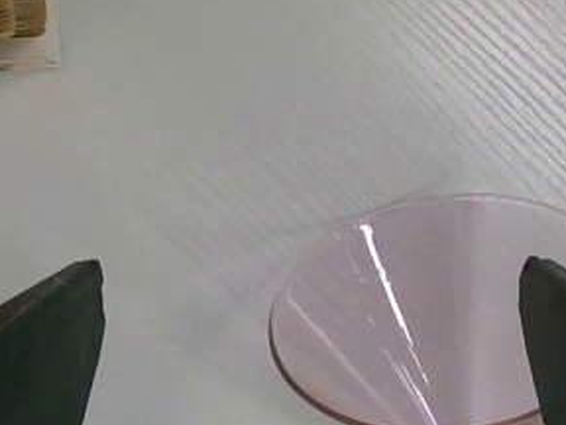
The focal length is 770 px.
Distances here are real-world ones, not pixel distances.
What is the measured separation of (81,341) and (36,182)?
15.6cm

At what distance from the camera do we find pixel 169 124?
28.3 cm

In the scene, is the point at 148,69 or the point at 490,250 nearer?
the point at 148,69

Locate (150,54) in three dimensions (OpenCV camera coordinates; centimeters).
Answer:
(-4.8, -5.8, 28.0)

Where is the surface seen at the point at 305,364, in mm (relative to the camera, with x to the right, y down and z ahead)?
(9, 58, 298)

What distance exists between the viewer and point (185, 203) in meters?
0.29

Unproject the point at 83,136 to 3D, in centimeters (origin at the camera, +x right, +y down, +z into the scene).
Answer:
(-7.2, -2.8, 28.1)

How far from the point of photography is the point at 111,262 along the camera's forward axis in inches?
11.28

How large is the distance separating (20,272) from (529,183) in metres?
0.20

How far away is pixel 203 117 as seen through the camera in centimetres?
28.4

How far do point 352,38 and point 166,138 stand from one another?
0.259 ft

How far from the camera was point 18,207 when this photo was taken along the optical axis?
281 millimetres

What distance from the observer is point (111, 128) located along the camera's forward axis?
0.28m

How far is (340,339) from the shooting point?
0.30 meters

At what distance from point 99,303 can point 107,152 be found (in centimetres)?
14.0

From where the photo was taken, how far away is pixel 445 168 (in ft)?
0.97

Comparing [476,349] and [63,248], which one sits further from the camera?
[476,349]

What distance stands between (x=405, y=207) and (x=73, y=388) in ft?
0.61

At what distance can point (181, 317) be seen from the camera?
291 mm

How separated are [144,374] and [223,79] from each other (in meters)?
0.11
